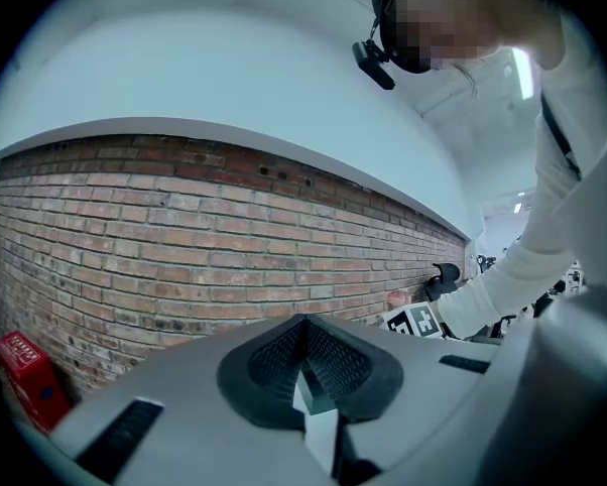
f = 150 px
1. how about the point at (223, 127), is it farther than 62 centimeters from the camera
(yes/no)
no
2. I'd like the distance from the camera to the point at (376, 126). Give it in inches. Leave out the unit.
28.6
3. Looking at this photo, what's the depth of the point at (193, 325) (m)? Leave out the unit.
0.423
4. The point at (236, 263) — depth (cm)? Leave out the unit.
50.6
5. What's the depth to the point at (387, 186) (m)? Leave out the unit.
0.706
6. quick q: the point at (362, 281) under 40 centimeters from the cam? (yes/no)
no
